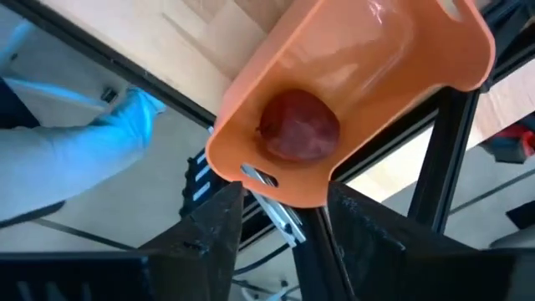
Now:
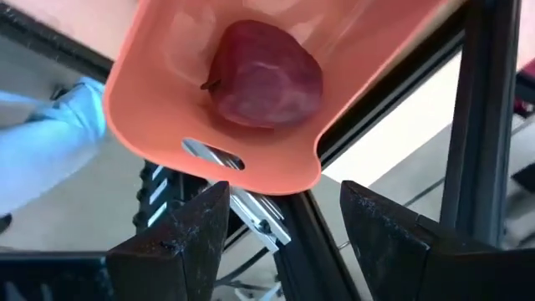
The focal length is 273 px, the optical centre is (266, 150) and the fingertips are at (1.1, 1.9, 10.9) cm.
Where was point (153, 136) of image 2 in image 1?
[226, 161]
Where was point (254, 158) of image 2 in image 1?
[286, 180]
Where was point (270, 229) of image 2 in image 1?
[291, 230]
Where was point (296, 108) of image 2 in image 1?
[318, 151]
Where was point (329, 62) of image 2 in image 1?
[345, 117]
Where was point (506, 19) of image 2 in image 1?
[461, 109]
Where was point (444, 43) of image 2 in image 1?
[427, 114]
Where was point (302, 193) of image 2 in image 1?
[317, 208]
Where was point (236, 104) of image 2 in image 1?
[279, 145]
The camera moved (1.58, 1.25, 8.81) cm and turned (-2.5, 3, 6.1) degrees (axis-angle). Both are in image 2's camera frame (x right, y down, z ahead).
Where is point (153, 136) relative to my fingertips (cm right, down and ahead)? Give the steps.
Match in image 1: (226, 161)
Lens distortion: small
With the camera's turn undone = (226, 161) rotated by (2.5, -3, -6.1) degrees = (212, 154)
Disparity in x = 212 − 153 = 59 px
Pixels from centre = 212 − 266 = -54 px
Depth = (focal length × move right − pixels from centre × move ahead) ÷ disparity = (273 × 1.58 − (-54) × 8.81) ÷ 59 = (431.34 − (-475.74)) ÷ 59 = 907.08 ÷ 59 = 15.4 cm
Right of the camera = (x − centre x) × depth ÷ focal length = (153 − 266) × 15.4 ÷ 273 = -6.4 cm
Down from the camera = (y − centre y) × depth ÷ focal length = (136 − 150) × 15.4 ÷ 273 = -0.8 cm
From the fingertips = (right, down, depth) − fingertips = (-6.4, -0.8, 15.4) − (1.1, 1.9, 10.9) = (-7.5, -2.7, 4.5) cm
Between the fingers? no
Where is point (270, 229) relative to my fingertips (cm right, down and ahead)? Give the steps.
Match in image 1: (291, 230)
Lens distortion: small
With the camera's turn undone = (291, 230) rotated by (2.5, -3, -6.1) degrees = (284, 215)
Disparity in x = 284 − 270 = 14 px
Pixels from centre = 284 − 266 = 18 px
Depth = (focal length × move right − pixels from centre × move ahead) ÷ disparity = (273 × 1.58 − 18 × 8.81) ÷ 14 = (431.34 − 158.58) ÷ 14 = 272.76 ÷ 14 = 19.5 cm
Right of the camera = (x − centre x) × depth ÷ focal length = (270 − 266) × 19.5 ÷ 273 = 0.3 cm
Down from the camera = (y − centre y) × depth ÷ focal length = (229 − 150) × 19.5 ÷ 273 = 5.6 cm
From the fingertips = (right, down, depth) − fingertips = (0.3, 5.6, 19.5) − (1.1, 1.9, 10.9) = (-0.8, 3.7, 8.6) cm
Between the fingers? no
